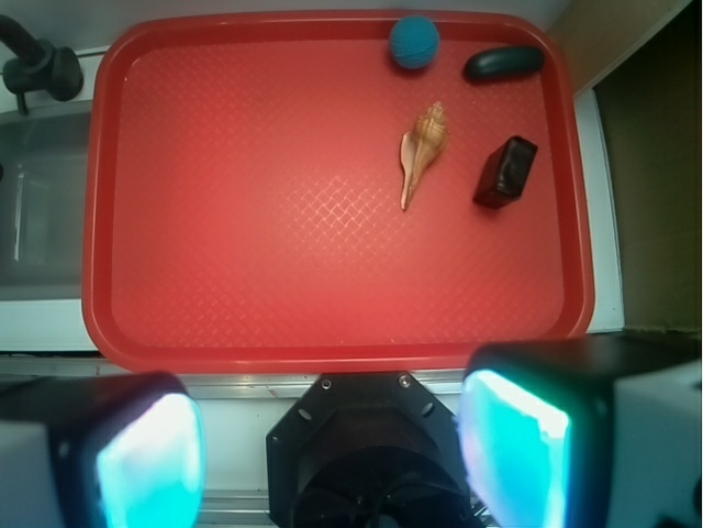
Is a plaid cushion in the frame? No.
